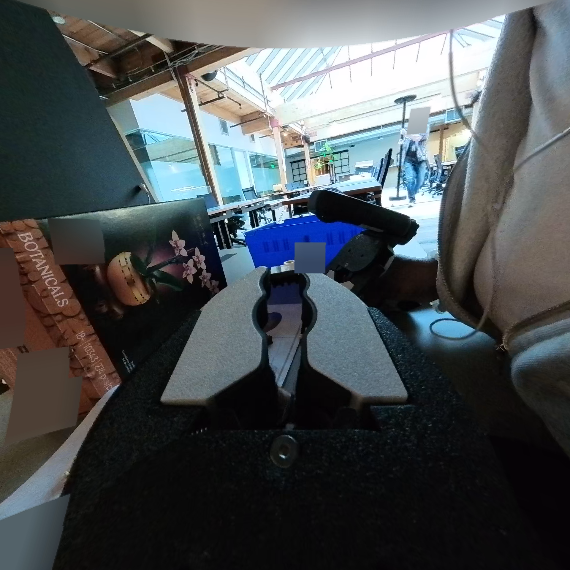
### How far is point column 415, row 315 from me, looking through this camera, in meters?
0.307 m

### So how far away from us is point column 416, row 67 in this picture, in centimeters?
483.6 cm

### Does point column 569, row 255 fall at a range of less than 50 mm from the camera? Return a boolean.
False

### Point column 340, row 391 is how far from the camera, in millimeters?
65 mm

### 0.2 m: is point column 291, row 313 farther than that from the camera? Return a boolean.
True

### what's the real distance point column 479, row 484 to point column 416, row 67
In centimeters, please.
703.2 cm

